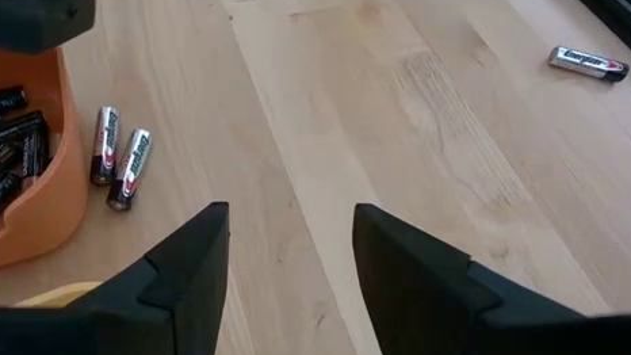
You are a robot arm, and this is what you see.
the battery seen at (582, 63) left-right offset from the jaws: Right: 0.232 m.
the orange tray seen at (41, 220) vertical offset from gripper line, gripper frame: Down: 0.048 m.
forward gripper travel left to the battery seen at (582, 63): 0.226 m.
